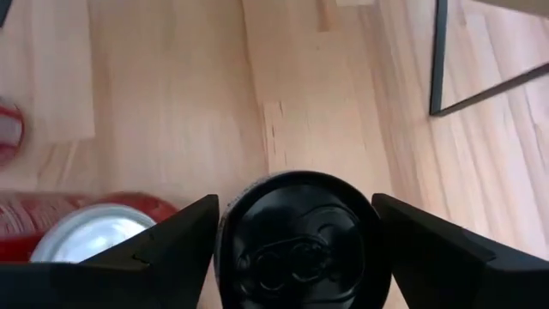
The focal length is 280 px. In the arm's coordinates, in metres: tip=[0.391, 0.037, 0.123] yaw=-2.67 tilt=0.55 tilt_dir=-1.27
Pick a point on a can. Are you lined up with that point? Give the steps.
Can: at (123, 214)
Going straight down, the gripper lands at: (299, 203)
Offset right in the image ≈ -0.071 m
Offset up in the image ≈ -0.004 m
Image right, in the arm's axes = (cos(yaw), sin(yaw)) = (cos(-2.67), sin(-2.67)) = (-0.891, -0.454)
Image up, in the arm's axes = (-sin(yaw), cos(yaw)) = (0.454, -0.891)
Move = offset right × image right + offset up × image up = -0.071 × (-0.891, -0.454) + (-0.004) × (0.454, -0.891) = (0.061, 0.036) m
Goal = tip + move = (0.391, 0.037) + (0.061, 0.036) = (0.452, 0.073) m
Length of the move = √(0.061² + 0.036²) = 0.071 m
Lined up (within 0.02 m)? 0.071 ≥ 0.02, so no
